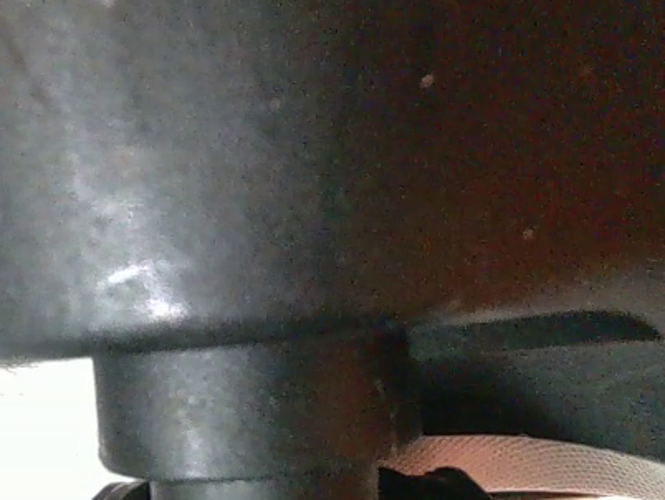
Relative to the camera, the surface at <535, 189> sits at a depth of 2.5 inches.
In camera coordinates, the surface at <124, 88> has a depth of 2.0 inches.
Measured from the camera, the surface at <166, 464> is 2.4 inches away.
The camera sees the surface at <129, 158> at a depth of 2.1 inches.
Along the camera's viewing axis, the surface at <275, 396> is 2.4 inches out.
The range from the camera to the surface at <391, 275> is 2.3 inches.
